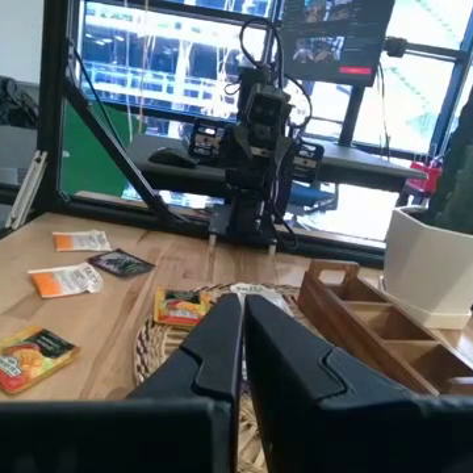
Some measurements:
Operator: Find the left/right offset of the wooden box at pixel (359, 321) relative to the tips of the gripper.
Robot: Right 143 mm.
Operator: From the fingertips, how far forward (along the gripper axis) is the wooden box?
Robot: 289 mm.
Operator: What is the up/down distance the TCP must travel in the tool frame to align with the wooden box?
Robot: Down 178 mm.
